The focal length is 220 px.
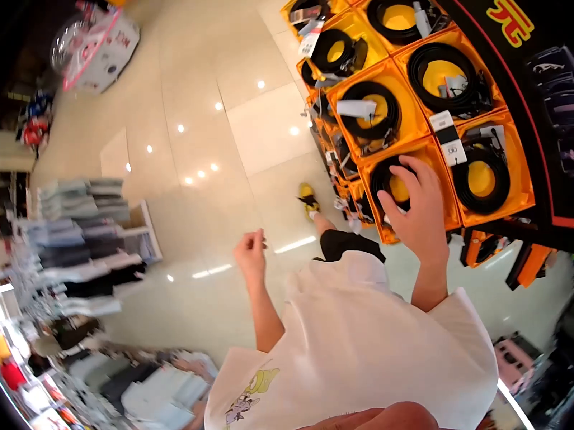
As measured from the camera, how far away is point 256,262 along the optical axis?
0.476m

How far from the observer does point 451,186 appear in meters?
0.266

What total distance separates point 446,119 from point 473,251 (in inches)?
22.10

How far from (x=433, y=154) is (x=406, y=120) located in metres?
0.079

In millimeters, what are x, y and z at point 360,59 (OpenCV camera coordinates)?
(140, -305, 335)

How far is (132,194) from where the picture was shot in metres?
1.961

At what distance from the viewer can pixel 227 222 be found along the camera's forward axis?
65.35 inches

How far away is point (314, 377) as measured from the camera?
0.222 m

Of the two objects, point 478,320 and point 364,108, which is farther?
point 364,108

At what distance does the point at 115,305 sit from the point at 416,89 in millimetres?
1556

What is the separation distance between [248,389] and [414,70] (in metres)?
0.555

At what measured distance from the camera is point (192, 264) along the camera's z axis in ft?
5.873

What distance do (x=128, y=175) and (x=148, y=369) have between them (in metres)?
2.030

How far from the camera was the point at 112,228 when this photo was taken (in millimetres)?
1287

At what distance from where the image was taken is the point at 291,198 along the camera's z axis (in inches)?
59.55

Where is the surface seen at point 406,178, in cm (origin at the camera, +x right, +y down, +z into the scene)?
(16.2, -5.0, 26.7)

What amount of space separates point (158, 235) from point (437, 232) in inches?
85.09

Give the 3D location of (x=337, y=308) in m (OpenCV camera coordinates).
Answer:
(0.088, 0.164, 0.356)

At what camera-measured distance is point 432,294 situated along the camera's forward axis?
0.283m
